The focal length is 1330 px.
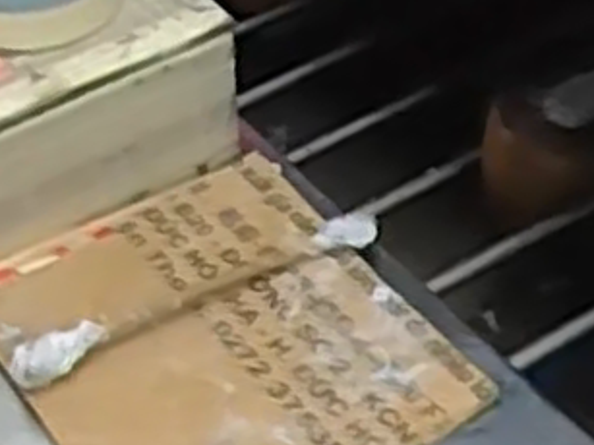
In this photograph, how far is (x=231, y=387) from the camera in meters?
0.605

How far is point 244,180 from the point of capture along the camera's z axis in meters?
0.703

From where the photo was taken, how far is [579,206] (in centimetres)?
75.4

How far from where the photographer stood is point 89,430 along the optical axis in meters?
0.590

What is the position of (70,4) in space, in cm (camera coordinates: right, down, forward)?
(-11.6, -11.2, 67.4)

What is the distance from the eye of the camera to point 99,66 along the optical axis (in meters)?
0.662

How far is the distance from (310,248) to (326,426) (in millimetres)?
105

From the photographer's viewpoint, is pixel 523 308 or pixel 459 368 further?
pixel 523 308

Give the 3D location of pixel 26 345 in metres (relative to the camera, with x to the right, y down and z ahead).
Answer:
(-0.123, 0.056, 0.595)

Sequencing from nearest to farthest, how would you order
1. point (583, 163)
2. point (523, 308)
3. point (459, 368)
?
point (459, 368)
point (583, 163)
point (523, 308)

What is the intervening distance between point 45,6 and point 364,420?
26.7cm

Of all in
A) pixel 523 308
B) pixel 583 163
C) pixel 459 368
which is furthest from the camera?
pixel 523 308

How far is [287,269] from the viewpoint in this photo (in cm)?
65.5

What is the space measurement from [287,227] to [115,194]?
0.099 meters

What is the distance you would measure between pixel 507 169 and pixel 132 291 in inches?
9.24

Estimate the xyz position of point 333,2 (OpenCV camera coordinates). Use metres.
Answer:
(0.026, -0.160, 0.970)

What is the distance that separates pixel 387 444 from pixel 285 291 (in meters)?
0.098

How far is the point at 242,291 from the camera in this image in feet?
2.115

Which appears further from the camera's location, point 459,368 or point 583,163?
point 583,163

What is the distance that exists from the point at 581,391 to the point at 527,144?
18.05 inches

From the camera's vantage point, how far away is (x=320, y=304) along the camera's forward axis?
64.2 cm

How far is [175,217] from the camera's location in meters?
0.687
